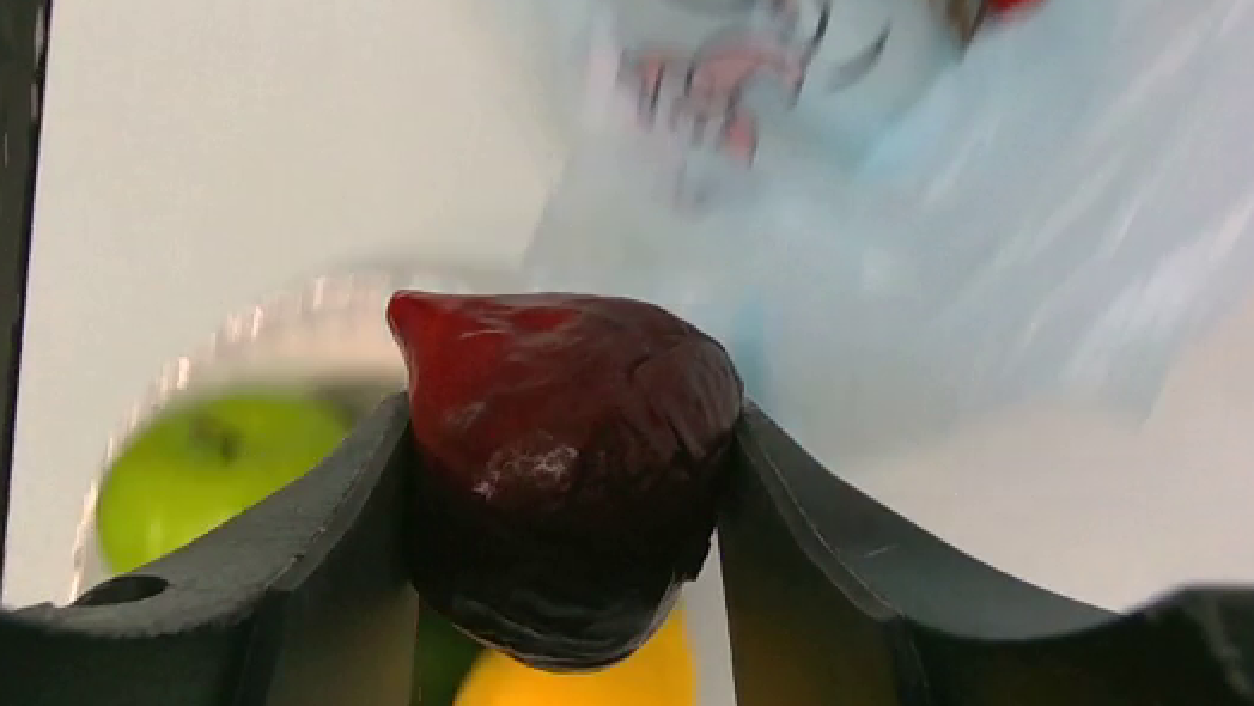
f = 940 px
1. Quick check: width of the dark maroon round fruit, in centimetres? Tell me briefly.
Around 4.1 cm across.
2. Depth check: which is nearer the camera, the white plate or the dark maroon round fruit? Tell me briefly.
That's the dark maroon round fruit.
3. How far off is the light-blue plastic bag from whoever took this picture, in centimetres? Tell me briefly.
Close to 38.4 cm.
